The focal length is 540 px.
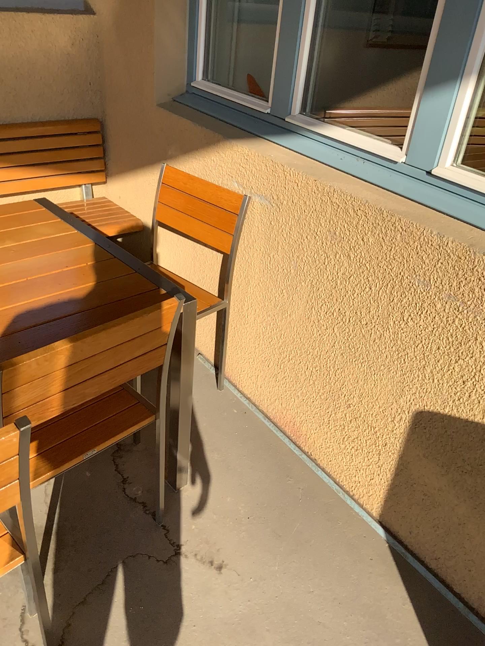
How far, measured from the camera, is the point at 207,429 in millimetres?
2111

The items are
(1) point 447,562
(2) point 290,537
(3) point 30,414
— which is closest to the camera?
(3) point 30,414

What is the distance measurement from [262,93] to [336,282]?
4.63 ft

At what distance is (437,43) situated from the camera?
4.49 feet

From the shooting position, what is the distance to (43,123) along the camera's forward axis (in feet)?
8.40

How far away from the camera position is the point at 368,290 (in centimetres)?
157

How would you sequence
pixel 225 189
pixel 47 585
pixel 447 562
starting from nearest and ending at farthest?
pixel 47 585 < pixel 447 562 < pixel 225 189

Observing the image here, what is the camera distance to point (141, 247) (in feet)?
8.79

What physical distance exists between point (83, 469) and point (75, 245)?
0.78m

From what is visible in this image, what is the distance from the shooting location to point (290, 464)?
199 cm

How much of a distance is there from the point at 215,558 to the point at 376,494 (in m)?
0.56

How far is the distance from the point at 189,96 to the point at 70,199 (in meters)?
0.84

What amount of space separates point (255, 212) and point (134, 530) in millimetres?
1134

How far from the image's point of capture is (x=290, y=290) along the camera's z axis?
6.11 feet

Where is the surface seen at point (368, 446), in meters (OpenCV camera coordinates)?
(0.41, 0.41, 1.75)

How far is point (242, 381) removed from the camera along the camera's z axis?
7.46ft

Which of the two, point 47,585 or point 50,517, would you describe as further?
point 50,517

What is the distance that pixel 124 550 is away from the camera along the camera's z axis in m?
1.62

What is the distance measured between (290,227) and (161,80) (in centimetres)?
101

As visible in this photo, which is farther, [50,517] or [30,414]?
[50,517]

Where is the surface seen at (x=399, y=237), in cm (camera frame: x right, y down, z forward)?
(41, -22, 143)

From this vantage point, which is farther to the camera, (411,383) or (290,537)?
(290,537)

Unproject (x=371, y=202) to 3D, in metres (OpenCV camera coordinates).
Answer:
(0.36, -0.33, 1.50)
